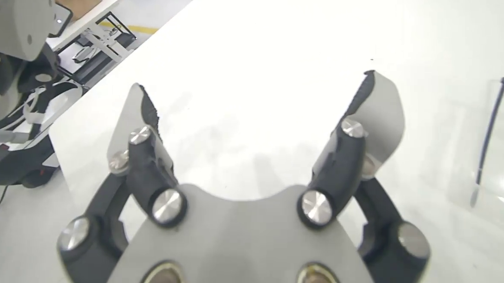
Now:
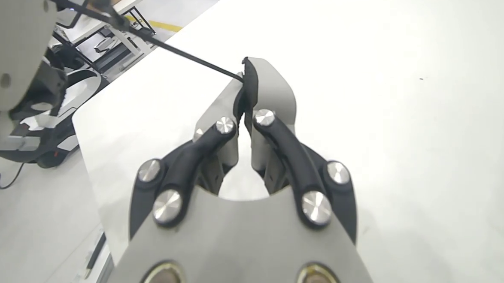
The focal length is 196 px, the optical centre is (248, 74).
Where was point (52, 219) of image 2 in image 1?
[44, 238]
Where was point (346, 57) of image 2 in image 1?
[314, 44]
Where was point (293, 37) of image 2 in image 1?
[265, 30]
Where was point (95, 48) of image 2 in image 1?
[74, 59]
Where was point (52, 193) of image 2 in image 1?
[41, 212]
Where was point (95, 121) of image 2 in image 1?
[73, 131]
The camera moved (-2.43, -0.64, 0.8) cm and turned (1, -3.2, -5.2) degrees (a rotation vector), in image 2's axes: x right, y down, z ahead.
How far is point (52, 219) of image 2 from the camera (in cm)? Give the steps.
Match in image 1: (44, 238)
Lens distortion: too large to triangulate
Estimated depth ≈ 110.4 cm
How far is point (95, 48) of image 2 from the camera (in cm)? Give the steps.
Match in image 1: (74, 59)
Lens distortion: too large to triangulate
Estimated depth ≈ 243.8 cm
